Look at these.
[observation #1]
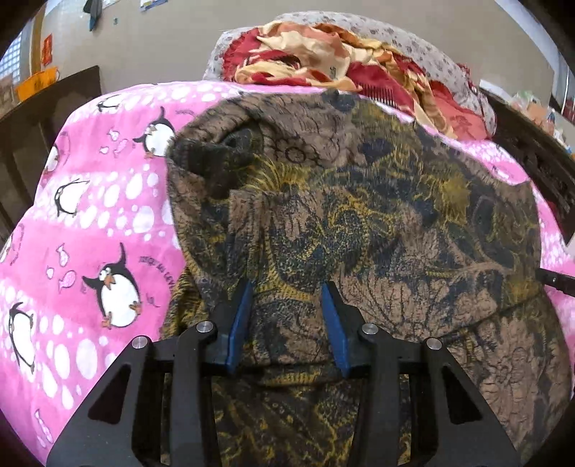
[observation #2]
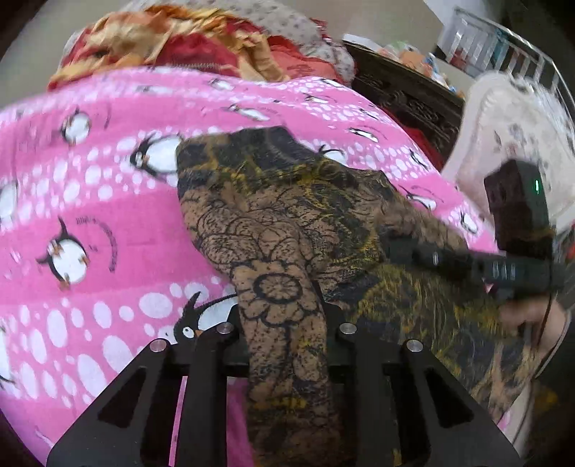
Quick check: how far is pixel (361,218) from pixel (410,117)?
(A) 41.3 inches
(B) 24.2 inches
A

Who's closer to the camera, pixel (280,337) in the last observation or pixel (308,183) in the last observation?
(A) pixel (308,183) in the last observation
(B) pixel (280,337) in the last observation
B

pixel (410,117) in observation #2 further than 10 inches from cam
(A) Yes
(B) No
A

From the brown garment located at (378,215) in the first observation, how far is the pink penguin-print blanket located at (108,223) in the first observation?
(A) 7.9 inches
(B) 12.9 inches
A

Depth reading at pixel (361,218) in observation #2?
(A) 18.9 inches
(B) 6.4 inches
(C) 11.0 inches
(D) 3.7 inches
B

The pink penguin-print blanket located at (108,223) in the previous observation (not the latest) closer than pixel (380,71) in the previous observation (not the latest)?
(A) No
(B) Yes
B

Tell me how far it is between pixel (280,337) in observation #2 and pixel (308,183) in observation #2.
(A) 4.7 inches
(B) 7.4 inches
A

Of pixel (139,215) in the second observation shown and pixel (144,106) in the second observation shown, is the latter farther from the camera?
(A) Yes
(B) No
A

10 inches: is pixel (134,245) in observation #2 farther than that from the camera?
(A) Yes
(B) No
B

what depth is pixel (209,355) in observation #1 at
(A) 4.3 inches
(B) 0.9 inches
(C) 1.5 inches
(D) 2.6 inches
D

